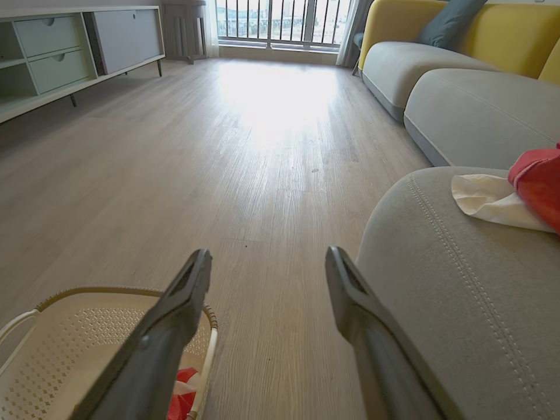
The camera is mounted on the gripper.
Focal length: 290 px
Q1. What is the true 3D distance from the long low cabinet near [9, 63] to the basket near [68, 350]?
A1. Approximately 126.2 cm

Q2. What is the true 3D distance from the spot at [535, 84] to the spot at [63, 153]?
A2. Approximately 193.7 cm

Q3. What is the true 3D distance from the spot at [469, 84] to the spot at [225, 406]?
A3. Approximately 129.2 cm

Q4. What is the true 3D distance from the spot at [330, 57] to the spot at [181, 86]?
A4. Approximately 196.6 cm

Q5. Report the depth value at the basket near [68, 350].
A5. Approximately 46.0 cm

